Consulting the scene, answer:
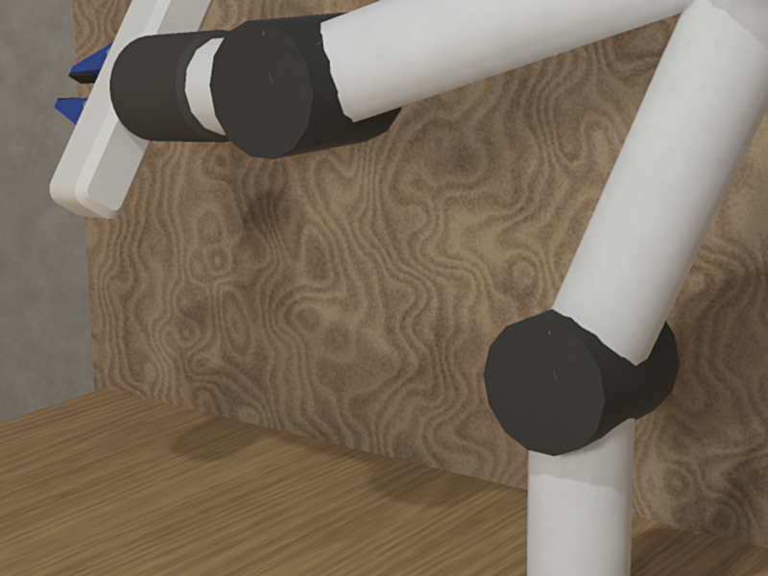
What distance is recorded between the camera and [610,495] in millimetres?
742

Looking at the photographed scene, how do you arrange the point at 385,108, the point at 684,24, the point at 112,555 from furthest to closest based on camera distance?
the point at 112,555, the point at 385,108, the point at 684,24

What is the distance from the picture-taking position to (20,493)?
1029 mm

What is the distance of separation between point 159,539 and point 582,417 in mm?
342

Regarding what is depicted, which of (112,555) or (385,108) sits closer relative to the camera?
(385,108)

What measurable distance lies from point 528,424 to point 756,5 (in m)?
0.219

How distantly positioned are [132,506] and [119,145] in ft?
0.859

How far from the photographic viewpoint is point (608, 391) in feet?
2.318

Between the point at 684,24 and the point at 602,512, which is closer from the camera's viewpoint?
the point at 684,24

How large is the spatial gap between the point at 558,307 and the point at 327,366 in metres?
0.401

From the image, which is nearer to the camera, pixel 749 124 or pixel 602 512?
pixel 749 124

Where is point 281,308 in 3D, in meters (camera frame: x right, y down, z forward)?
(-0.073, 0.015, 1.125)

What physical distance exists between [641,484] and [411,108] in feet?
0.927

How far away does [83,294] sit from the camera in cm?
377.9

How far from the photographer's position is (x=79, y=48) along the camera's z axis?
47.16 inches

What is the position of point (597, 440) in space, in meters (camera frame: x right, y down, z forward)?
(0.100, 0.071, 0.733)

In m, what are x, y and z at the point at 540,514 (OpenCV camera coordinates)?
(0.075, 0.109, 0.753)

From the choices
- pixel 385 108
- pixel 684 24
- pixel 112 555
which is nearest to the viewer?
pixel 684 24

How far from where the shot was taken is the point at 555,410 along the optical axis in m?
0.722

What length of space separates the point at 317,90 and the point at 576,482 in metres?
0.220

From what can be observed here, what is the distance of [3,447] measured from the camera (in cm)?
111.8

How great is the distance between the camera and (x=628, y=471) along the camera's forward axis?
74.9 cm

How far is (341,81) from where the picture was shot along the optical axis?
732 millimetres
